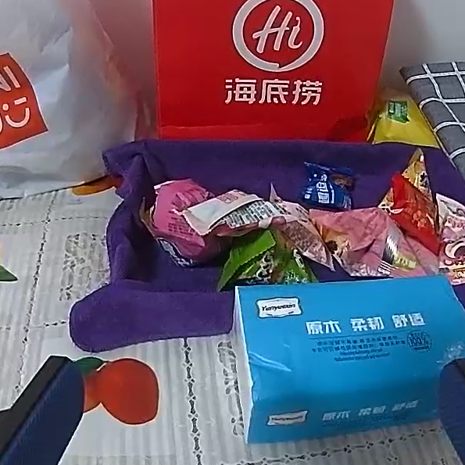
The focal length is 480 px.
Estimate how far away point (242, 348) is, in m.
0.282
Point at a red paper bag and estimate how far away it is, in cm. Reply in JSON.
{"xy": [270, 1], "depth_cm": 39.3}
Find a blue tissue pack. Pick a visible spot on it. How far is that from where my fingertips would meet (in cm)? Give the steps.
Where the fingertips would meet: at (257, 356), depth ≈ 13.1 cm
Blue tissue pack: at (336, 357), depth ≈ 27.1 cm
Ahead = object depth - fingertip depth = 27.1 - 13.1 = 14.0 cm
Right of the fingertips ≈ 4.6 cm
Down from the fingertips ≈ 3.8 cm
Straight-line distance = √(ahead² + right² + down²) = √(14.0² + 4.6² + 3.8²) = 15.2 cm
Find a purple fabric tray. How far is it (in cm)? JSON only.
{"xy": [153, 297], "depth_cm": 32.3}
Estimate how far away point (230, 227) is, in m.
0.324
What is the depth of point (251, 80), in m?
0.447
